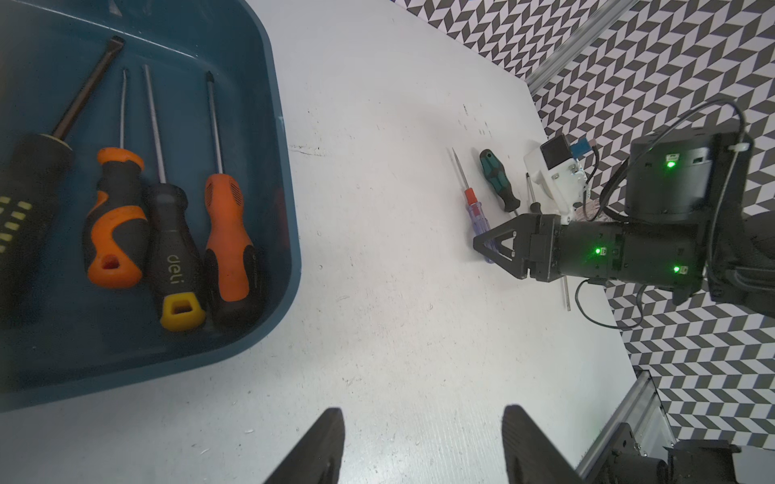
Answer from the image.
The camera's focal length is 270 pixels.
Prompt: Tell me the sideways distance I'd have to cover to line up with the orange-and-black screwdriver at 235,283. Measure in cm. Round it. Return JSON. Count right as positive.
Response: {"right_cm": -11}

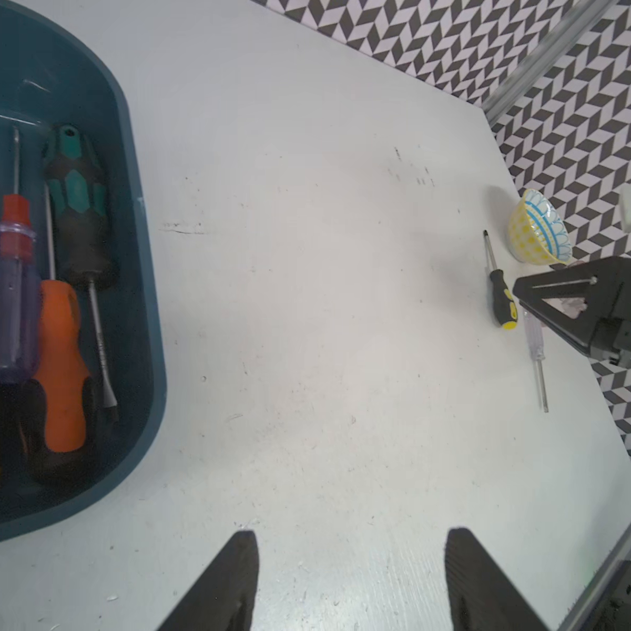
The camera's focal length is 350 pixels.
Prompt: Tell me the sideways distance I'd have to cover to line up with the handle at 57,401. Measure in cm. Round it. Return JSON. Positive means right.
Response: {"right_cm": -14}

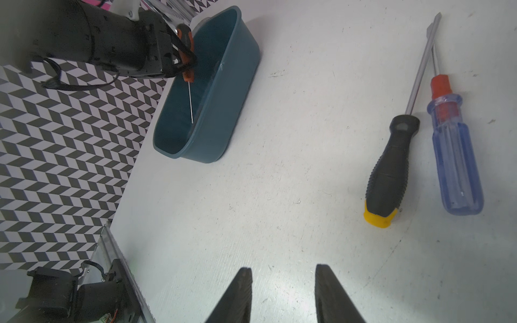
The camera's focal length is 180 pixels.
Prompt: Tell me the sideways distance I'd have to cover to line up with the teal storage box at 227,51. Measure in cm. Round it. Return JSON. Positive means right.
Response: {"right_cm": -7}

